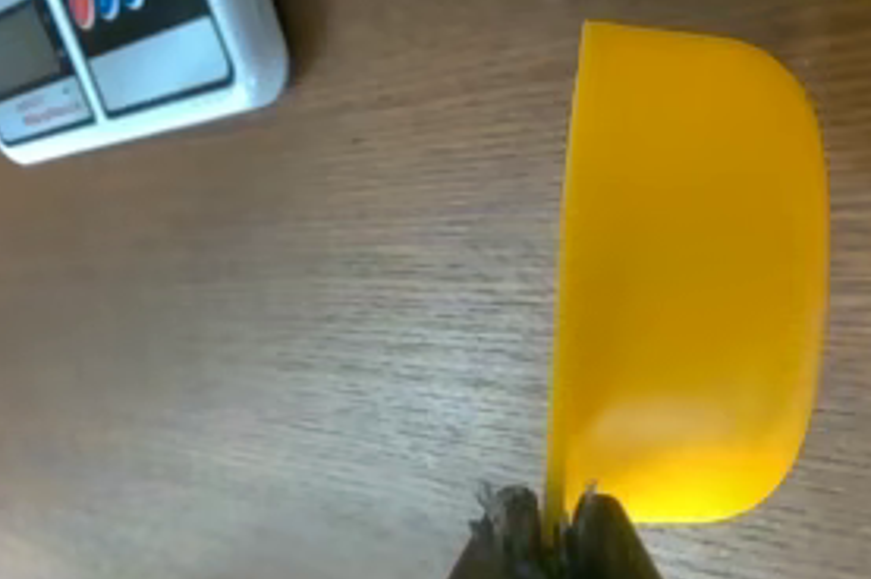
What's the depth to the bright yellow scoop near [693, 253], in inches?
4.2
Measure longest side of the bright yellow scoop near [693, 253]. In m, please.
0.056
